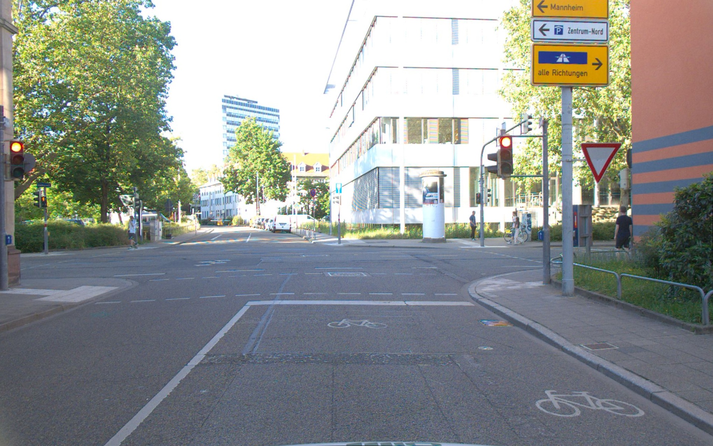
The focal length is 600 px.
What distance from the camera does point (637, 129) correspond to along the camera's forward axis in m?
17.1

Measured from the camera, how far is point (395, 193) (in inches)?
1862

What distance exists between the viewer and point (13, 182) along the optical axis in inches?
553

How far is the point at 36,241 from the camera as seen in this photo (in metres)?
32.3

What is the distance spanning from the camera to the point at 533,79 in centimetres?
1117

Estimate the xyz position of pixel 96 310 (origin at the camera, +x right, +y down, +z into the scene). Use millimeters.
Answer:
(-4937, 1621, 11143)

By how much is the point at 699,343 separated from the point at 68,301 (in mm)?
11392

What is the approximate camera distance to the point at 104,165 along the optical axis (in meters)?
40.7

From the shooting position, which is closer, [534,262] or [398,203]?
[534,262]

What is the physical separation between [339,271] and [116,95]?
2196 cm

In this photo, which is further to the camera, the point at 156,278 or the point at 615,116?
the point at 615,116

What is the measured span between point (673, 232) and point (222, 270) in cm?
1260

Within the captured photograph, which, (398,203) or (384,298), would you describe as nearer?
(384,298)

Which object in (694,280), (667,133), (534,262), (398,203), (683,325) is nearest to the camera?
(683,325)

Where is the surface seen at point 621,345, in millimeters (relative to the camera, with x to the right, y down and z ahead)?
(3133, 1455, 7262)

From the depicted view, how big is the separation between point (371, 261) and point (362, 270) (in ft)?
11.7

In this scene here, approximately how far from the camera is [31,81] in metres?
29.0

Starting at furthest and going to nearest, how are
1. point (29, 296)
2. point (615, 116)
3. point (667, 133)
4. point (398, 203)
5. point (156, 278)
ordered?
point (398, 203), point (615, 116), point (156, 278), point (667, 133), point (29, 296)

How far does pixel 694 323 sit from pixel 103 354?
24.8 ft

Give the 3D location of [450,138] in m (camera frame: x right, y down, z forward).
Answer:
(7.54, -6.56, 51.32)

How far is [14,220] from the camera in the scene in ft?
47.6

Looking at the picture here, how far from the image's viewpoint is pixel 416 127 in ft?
172

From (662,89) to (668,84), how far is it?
26 cm
